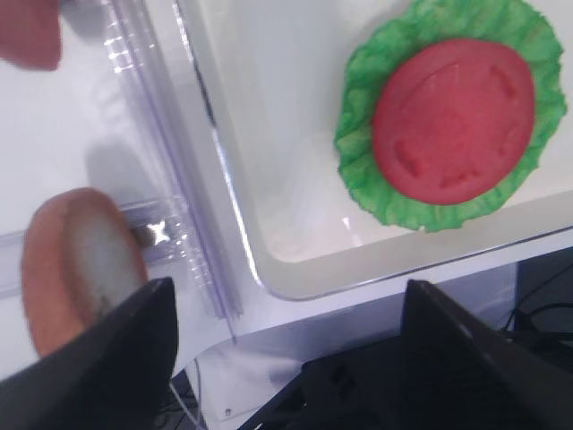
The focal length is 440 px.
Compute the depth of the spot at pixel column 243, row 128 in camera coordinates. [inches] 8.6 inches.
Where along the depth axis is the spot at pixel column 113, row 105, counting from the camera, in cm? 20.4 centimetres.
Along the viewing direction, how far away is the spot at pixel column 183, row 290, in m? 0.254 metres.
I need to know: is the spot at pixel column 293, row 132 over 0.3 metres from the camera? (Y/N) N.
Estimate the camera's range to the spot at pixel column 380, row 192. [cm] 22.6 centimetres.
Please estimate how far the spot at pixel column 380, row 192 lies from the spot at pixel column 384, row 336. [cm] 35.9 centimetres.
